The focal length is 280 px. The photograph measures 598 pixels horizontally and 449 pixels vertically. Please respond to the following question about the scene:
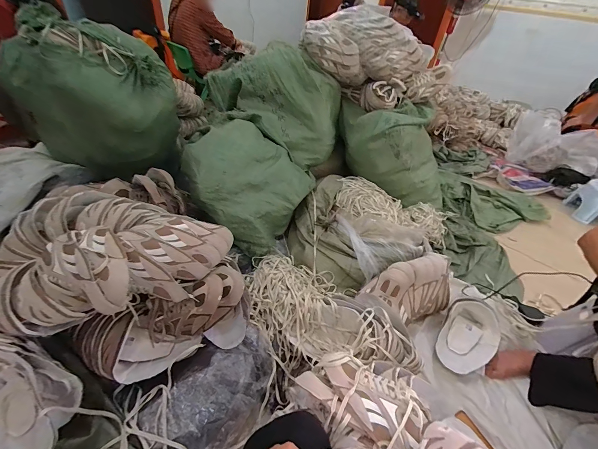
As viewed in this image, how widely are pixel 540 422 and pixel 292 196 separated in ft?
3.377

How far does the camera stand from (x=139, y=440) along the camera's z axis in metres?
0.600

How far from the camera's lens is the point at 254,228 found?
0.999m

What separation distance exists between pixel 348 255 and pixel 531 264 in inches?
41.28

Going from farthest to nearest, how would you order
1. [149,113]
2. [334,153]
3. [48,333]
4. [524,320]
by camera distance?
[334,153]
[524,320]
[149,113]
[48,333]

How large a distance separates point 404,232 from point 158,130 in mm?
993

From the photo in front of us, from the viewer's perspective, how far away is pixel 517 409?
0.854 meters

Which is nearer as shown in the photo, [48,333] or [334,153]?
[48,333]

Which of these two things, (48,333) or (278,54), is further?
(278,54)

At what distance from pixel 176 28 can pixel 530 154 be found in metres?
2.856

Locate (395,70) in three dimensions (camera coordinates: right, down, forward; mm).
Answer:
(444, -708, 1290)

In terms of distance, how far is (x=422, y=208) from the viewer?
133.4 cm

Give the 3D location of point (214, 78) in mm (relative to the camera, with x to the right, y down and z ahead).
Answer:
(-411, -704, 1356)

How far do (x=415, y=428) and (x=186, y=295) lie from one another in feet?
1.793

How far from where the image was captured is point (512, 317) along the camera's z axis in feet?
3.362

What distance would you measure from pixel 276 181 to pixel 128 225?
503 millimetres

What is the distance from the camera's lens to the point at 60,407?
53.6 centimetres

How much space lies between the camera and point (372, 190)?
1349mm

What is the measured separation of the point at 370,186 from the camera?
137.8 centimetres

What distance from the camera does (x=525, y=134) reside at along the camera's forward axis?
2111 mm

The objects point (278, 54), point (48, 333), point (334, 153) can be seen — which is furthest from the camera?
point (334, 153)

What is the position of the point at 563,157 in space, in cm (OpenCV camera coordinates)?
(199.1, -50.2, 211.3)

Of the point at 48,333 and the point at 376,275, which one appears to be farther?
the point at 376,275
